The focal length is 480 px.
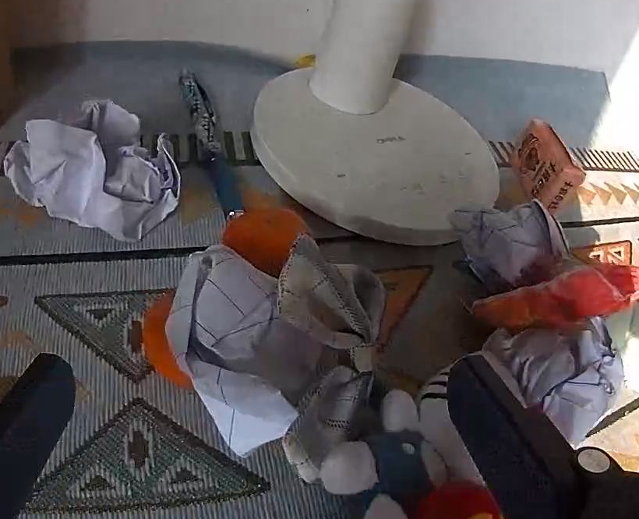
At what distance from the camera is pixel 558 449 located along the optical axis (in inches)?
3.08

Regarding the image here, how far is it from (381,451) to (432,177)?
0.168 m

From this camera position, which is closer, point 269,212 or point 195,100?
point 269,212

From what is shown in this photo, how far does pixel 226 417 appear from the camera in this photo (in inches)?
5.50

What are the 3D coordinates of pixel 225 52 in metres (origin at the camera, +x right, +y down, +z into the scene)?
(-0.064, -0.146, 0.311)

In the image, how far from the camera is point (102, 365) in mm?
165

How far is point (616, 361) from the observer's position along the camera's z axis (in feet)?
0.516

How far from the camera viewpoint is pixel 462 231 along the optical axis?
0.218 meters

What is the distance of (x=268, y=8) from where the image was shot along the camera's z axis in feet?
0.977

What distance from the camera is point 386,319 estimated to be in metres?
0.214

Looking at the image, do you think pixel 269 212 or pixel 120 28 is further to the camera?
pixel 120 28

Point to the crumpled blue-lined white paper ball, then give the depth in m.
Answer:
[232,328], 0.132 m

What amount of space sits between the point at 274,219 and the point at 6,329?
0.119 meters

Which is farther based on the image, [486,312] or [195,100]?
[195,100]

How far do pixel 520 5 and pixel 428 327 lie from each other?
0.306m

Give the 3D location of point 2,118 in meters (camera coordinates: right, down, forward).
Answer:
(-0.184, -0.081, 0.227)

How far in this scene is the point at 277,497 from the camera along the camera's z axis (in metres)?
0.152

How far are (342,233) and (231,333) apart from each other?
4.76 inches
